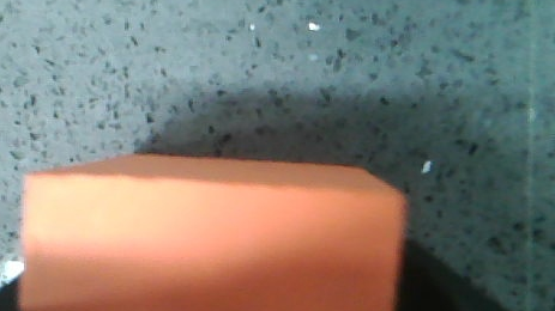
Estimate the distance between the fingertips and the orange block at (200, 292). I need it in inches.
1.1 in
